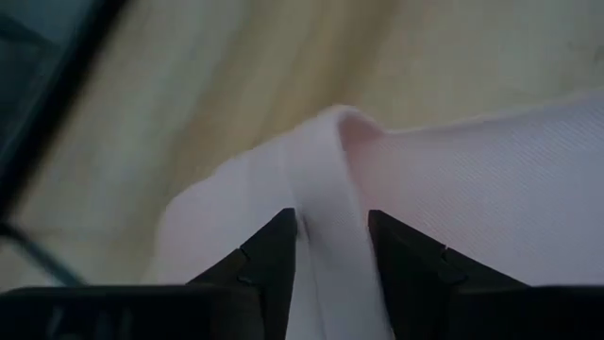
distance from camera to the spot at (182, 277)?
About 6.4 inches
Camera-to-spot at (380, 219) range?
About 3.8 inches
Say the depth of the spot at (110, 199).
About 9.1 inches
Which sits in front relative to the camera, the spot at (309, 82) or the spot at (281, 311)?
The spot at (281, 311)
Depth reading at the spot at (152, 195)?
About 8.6 inches
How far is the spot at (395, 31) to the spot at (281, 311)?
About 6.8 inches
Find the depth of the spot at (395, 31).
About 7.3 inches
